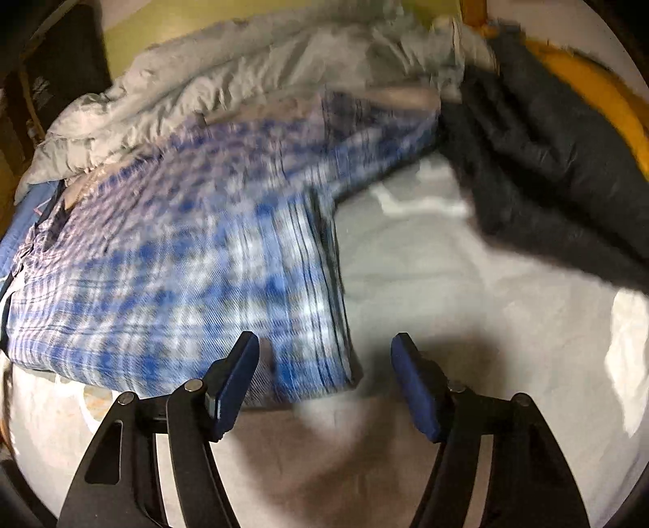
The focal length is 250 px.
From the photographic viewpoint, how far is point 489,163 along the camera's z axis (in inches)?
4.86

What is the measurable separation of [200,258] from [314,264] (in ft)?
0.324

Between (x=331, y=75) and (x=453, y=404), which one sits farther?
(x=331, y=75)

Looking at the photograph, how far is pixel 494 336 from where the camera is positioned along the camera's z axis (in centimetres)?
12.1

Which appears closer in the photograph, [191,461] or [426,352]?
[191,461]

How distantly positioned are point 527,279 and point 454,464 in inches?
6.06

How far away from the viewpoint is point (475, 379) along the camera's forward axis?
109mm

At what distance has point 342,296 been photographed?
153 mm

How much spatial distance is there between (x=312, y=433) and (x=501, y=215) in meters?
0.168

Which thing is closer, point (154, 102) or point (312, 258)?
point (312, 258)

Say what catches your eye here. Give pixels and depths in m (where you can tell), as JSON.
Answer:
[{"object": "black jacket", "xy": [548, 163]}, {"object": "pale sheet", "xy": [467, 284], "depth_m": 0.144}]

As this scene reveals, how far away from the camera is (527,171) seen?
102 mm

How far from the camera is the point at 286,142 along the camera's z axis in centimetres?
28.1

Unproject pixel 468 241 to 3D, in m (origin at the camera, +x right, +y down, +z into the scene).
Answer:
(0.109, -0.022, 0.163)

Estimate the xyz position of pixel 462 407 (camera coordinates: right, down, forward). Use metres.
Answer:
(0.044, 0.043, 0.061)

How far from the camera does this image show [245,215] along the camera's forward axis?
0.202 metres

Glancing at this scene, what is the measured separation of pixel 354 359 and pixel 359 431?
1.58 inches

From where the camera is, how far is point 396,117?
0.972 ft
